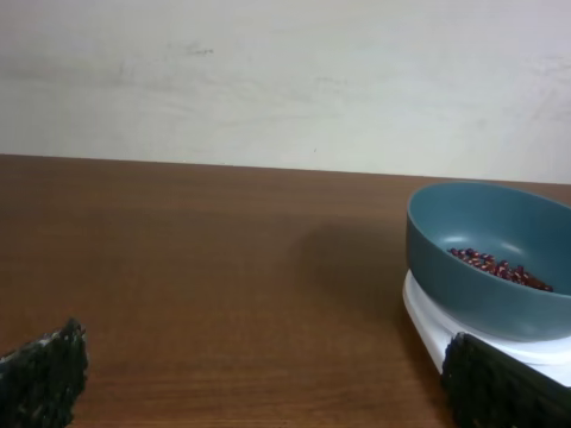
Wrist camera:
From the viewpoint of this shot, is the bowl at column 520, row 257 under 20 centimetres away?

No

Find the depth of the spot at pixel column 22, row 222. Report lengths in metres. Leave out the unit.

0.425

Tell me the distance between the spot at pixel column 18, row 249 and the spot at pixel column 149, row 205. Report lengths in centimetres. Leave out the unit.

15.3

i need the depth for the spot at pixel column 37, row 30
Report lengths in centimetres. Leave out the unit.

50.3

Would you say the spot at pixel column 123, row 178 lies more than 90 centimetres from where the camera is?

No

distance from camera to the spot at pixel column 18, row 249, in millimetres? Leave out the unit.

385

